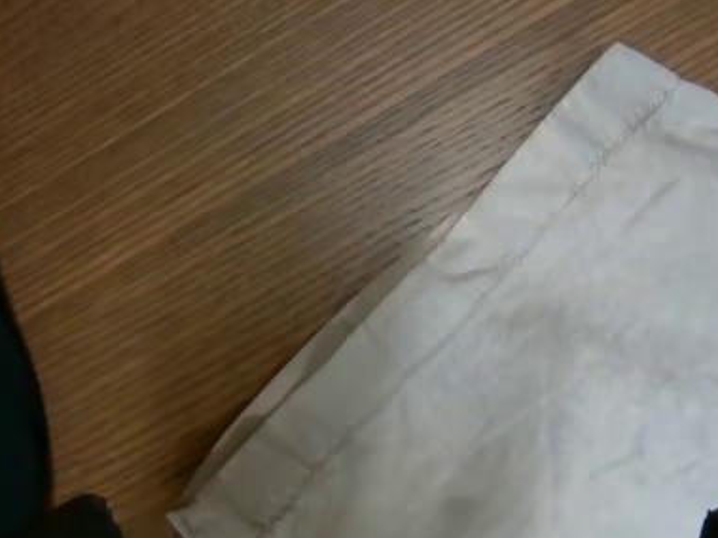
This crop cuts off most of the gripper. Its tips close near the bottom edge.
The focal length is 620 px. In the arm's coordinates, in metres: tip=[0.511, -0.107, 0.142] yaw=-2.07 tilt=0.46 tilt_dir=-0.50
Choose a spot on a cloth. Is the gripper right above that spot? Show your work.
Cloth: at (654, 355)
Going straight down, the gripper lands at: (407, 399)
Error right in the image ≈ 0.097 m
Error up in the image ≈ 0.018 m
Image right, in the arm's axes = (cos(yaw), sin(yaw)) = (cos(-2.07), sin(-2.07)) = (-0.479, -0.878)
Image up, in the arm's axes = (-sin(yaw), cos(yaw)) = (0.878, -0.479)
Move = error right × image right + error up × image up = 0.097 × (-0.479, -0.878) + 0.018 × (0.878, -0.479) = (-0.031, -0.094) m
New position = tip + move = (0.511, -0.107) + (-0.031, -0.094) = (0.480, -0.201) m
Distance to move = √((-0.031)² + (-0.094)²) = 0.099 m
Lined up (within 0.02 m)? 0.099 ≥ 0.02, so no
